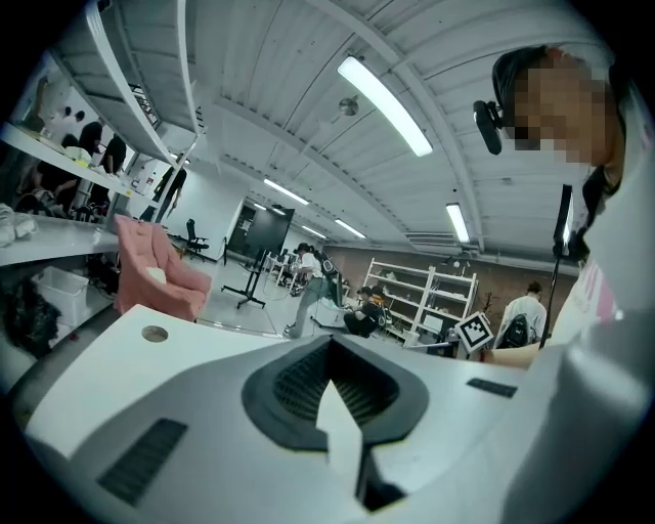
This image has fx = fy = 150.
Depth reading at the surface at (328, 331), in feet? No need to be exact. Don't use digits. Nine feet
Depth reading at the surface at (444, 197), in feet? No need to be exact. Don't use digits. Seven feet
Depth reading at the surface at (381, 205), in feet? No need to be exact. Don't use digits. Eleven feet
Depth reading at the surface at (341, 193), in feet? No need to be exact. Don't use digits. Eleven feet
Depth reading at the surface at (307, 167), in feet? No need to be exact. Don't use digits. Nine feet
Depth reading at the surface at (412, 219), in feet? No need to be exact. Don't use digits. Eleven feet
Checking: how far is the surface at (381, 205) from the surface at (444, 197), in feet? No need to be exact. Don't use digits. Five feet
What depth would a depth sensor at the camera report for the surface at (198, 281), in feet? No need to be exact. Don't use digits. Three feet
